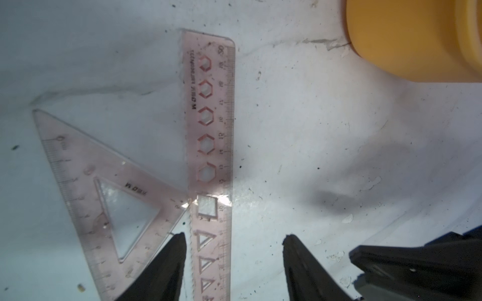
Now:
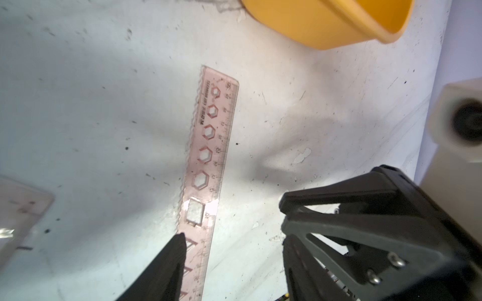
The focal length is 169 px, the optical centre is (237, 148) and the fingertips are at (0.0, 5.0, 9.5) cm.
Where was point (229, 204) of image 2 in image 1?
[301, 220]
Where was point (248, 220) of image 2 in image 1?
[313, 237]
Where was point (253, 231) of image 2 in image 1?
[315, 247]
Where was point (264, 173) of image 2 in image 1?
[335, 196]
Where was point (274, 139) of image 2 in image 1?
[350, 166]
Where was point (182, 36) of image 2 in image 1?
[295, 74]
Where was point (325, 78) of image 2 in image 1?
[410, 107]
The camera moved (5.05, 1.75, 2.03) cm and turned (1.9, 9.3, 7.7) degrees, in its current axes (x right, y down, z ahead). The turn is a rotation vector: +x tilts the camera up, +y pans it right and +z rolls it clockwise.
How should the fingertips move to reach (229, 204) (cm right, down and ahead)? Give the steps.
Match in image 1: (301, 220)
Lens distortion: small
With the camera's turn undone = (301, 220) rotated by (-1.9, -9.3, -7.7) degrees = (281, 216)
Parallax in x = 281 - 229 = 52 px
Pixels from centre = 281 - 237 = 44 px
Depth = (focal length * move right - pixels from centre * move ahead) / parallax = (169 * 5.05 - 44 * 2.03) / 52 = (853.45 - 89.32) / 52 = 764.13 / 52 = 14.7 cm
Right of the camera: about -0.7 cm
Down from the camera: about 4.6 cm
From the fingertips = (right, down, depth) - fingertips = (-0.7, 4.6, 14.7) - (0.0, 5.0, 9.5) = (-0.7, -0.4, 5.2) cm
If I closed now, would that point be between the fingertips? no
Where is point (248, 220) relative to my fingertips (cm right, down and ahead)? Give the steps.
Match in image 1: (313, 237)
Lens distortion: small
With the camera's turn undone = (313, 237) rotated by (-1.9, -9.3, -7.7) degrees = (294, 230)
Parallax in x = 294 - 248 = 46 px
Pixels from centre = 294 - 237 = 57 px
Depth = (focal length * move right - pixels from centre * move ahead) / parallax = (169 * 5.05 - 57 * 2.03) / 46 = (853.45 - 115.71) / 46 = 737.74 / 46 = 16.0 cm
Right of the camera: about 1.1 cm
Down from the camera: about 6.4 cm
From the fingertips = (right, down, depth) - fingertips = (1.1, 6.4, 16.0) - (0.0, 5.0, 9.5) = (1.1, 1.4, 6.5) cm
If I closed now, would that point be between the fingertips? no
